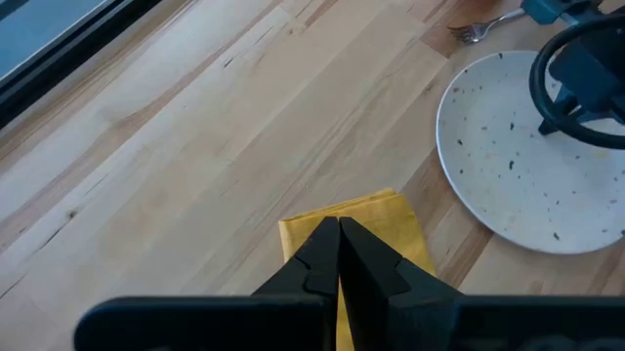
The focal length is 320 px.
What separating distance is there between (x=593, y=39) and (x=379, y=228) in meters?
0.211

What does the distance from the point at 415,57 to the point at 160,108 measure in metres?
0.262

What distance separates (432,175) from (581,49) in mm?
143

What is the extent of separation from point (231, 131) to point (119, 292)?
16.7cm

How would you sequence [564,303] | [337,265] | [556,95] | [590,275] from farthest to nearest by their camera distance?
[556,95] > [590,275] > [337,265] > [564,303]

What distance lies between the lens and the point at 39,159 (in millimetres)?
284

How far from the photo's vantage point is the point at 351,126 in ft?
1.001

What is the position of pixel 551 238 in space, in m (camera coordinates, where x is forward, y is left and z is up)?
(0.278, -0.210, -0.053)

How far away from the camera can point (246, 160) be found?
0.292 meters

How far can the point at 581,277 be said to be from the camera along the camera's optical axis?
0.902 ft

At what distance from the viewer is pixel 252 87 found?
1.023 ft

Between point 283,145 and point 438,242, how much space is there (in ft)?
0.541

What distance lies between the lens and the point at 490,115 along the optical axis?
1.025 feet

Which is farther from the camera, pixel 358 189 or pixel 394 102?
pixel 394 102

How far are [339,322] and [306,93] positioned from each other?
21.1 centimetres

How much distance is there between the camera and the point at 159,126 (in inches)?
11.69

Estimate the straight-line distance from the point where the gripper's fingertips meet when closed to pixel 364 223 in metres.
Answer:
0.159

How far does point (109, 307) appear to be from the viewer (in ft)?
0.109

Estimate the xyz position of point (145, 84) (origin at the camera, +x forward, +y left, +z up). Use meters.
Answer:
(0.308, 0.167, 0.093)

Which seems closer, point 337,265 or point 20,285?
point 337,265

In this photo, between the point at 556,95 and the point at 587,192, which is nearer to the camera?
the point at 587,192

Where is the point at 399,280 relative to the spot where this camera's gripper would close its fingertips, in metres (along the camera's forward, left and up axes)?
(-0.046, -0.007, -0.001)

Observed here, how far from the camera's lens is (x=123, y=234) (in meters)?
0.269

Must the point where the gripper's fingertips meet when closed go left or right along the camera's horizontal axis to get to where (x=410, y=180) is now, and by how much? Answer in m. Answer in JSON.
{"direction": "right", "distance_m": 0.078}

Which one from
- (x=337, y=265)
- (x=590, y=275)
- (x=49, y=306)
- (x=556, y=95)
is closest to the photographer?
(x=337, y=265)

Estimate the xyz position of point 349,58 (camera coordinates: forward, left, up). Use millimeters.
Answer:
(325, -35, 124)

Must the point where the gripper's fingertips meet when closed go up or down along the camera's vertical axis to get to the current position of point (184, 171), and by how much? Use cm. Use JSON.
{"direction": "up", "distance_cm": 2.6}
